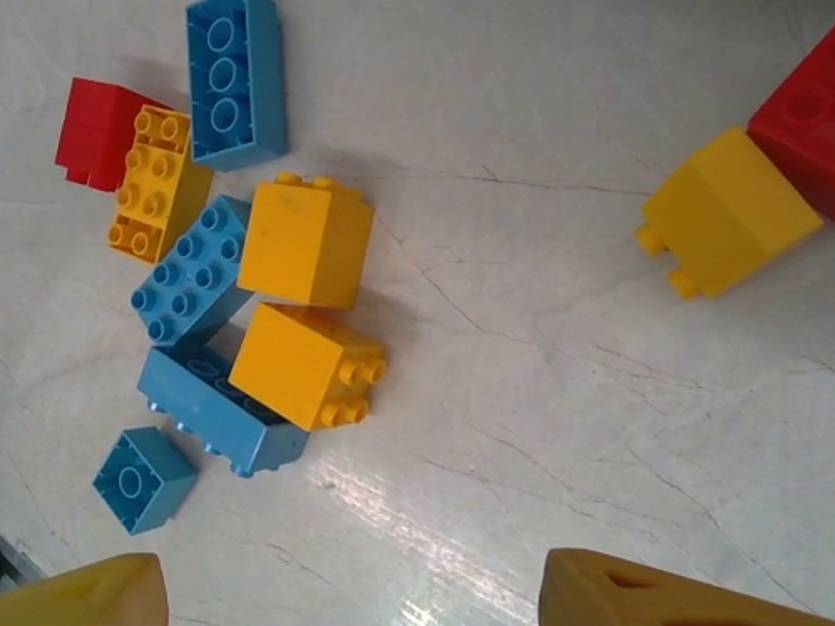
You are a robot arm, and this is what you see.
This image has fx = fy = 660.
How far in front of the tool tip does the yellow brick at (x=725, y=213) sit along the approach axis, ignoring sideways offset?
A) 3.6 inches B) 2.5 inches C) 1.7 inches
A)
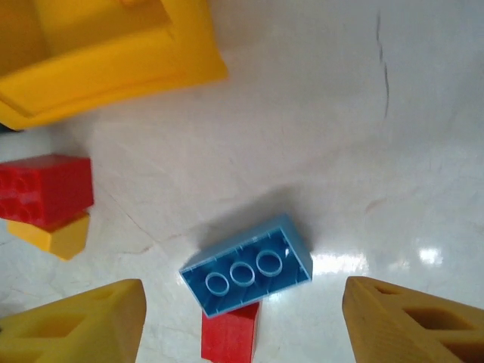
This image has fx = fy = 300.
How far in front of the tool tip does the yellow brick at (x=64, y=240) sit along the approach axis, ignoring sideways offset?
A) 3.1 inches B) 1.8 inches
A)
